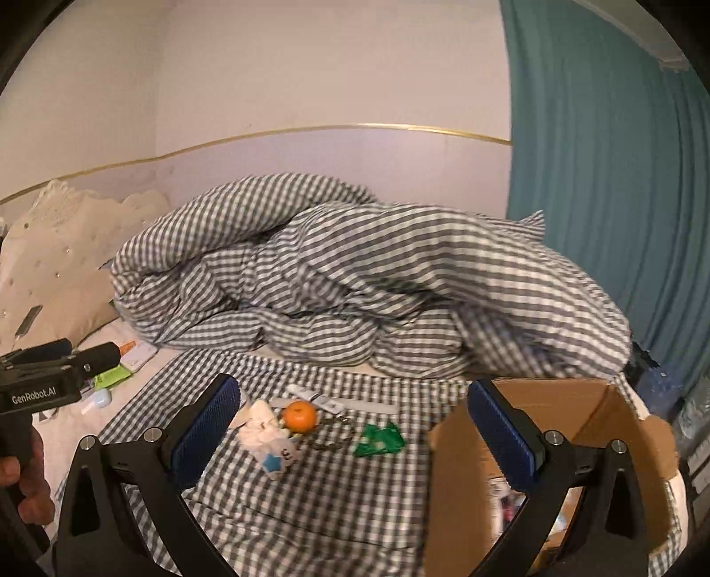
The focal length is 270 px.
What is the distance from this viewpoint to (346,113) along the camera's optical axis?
3.546 feet

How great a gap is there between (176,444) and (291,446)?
0.338 m

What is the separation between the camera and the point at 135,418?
1.182ft

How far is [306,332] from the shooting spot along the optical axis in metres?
0.565

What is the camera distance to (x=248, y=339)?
57.4 centimetres

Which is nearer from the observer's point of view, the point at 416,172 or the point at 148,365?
the point at 148,365

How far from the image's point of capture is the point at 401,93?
0.997 metres

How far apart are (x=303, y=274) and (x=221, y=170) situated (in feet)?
4.044

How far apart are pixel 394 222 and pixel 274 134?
1.134m

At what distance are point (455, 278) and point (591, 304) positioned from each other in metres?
0.230

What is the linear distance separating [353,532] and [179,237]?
23.00 inches

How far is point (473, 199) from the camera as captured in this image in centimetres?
116.7

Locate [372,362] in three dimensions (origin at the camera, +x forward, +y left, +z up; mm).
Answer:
(562, -37, -134)

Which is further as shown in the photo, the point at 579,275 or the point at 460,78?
the point at 460,78

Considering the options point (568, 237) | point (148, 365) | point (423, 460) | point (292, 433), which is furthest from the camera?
point (568, 237)

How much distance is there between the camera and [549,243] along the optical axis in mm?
1230

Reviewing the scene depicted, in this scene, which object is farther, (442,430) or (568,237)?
(568,237)

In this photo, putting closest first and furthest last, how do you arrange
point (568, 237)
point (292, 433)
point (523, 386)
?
point (523, 386) → point (292, 433) → point (568, 237)

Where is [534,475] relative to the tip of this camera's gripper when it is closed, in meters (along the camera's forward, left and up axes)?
(-0.076, -0.050, -0.014)

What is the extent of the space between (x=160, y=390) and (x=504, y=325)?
2.164ft

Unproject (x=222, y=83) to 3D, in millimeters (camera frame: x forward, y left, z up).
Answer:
(1037, 738, 1193)

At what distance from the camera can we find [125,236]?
1.073 meters

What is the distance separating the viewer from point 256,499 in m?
0.284

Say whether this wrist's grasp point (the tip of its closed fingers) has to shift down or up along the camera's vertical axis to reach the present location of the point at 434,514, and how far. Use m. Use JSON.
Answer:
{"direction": "down", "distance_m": 0.205}

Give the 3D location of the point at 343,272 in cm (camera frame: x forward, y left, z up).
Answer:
(48.4, 2.0, 4.5)

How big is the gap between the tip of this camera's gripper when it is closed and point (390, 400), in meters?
0.378

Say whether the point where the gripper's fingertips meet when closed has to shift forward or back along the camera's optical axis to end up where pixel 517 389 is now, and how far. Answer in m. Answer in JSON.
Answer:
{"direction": "forward", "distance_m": 0.166}
